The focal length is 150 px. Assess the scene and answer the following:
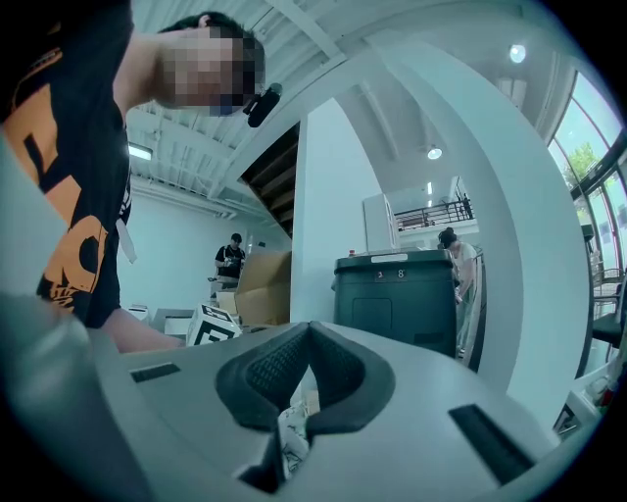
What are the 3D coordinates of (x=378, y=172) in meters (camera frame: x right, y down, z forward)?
(2.563, -2.946, 5.026)

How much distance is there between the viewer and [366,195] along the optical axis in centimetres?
193.8

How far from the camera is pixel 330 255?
1002mm

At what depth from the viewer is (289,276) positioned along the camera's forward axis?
0.982 metres

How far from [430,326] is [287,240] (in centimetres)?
406.4

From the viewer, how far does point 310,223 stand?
87.8 centimetres

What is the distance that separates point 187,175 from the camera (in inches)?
80.66

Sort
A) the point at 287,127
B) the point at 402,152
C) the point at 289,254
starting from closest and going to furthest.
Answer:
the point at 289,254
the point at 287,127
the point at 402,152

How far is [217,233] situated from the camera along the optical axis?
2.979 m

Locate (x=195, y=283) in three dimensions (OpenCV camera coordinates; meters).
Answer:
(-2.352, 0.710, 2.492)

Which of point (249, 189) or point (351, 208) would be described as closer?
point (351, 208)

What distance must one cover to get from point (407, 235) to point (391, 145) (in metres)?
3.220

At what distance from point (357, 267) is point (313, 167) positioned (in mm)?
786

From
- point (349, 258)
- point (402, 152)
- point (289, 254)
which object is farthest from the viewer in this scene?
point (402, 152)

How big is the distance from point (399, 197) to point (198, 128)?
20.450 feet

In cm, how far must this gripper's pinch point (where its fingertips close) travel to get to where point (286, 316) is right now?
92.7

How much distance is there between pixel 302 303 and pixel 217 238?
3075 mm

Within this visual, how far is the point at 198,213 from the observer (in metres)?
2.687

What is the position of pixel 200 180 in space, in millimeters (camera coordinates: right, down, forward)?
(-2061, -1254, 2207)

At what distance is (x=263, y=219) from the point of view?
3729mm

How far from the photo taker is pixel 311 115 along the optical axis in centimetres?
109.3

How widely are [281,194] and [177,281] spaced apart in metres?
2.591

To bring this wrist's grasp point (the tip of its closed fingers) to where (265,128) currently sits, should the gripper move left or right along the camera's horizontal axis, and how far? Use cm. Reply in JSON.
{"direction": "left", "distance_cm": 46.9}

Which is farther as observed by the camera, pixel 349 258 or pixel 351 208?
pixel 351 208

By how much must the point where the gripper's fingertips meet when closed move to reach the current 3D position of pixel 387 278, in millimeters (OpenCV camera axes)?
(304, 66, 432)

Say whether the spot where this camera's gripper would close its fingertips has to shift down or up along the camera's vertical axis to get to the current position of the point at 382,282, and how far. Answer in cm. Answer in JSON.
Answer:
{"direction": "down", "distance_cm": 8.3}

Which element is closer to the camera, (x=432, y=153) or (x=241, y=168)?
(x=241, y=168)
